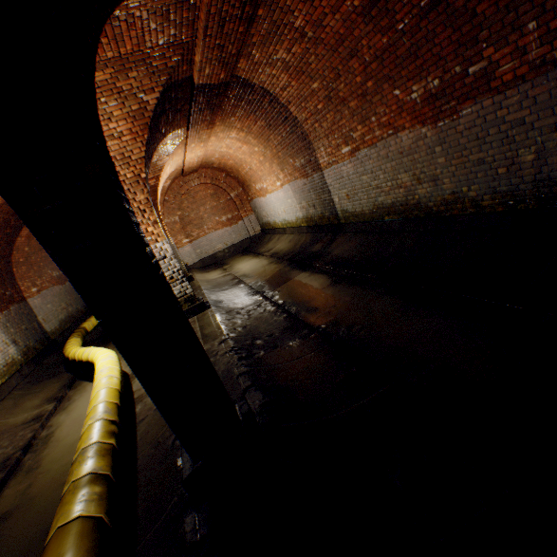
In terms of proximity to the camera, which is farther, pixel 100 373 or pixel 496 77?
pixel 100 373

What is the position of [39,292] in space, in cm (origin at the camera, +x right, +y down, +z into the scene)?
(-873, 52, 1136)

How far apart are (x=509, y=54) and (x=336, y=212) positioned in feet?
18.1

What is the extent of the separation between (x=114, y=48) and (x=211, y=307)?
15.8 feet

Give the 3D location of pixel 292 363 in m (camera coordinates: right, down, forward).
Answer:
(0.19, 1.12, 3.98)

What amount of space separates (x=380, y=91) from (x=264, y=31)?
2241 mm

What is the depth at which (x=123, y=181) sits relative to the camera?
604 centimetres

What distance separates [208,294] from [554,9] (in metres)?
8.10

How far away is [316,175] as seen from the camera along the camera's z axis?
348 inches

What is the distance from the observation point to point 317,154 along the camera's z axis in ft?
26.9

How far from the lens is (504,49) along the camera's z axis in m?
3.50

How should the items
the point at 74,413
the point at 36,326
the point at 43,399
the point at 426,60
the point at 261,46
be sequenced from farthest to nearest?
the point at 36,326 → the point at 43,399 → the point at 74,413 → the point at 261,46 → the point at 426,60

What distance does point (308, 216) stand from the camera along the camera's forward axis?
10.7 metres

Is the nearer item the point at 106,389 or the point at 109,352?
the point at 106,389

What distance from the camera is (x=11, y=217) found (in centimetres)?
933

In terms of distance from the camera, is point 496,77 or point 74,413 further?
point 74,413

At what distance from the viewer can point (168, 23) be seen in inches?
163

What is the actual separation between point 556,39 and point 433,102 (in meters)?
1.62

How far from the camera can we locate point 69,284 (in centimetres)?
1436

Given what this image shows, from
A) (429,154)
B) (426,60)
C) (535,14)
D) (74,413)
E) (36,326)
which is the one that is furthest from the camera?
(36,326)

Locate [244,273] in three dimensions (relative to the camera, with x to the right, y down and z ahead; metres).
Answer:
(-1.27, -0.18, 11.52)

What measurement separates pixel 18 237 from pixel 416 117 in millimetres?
12301

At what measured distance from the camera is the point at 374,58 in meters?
4.93
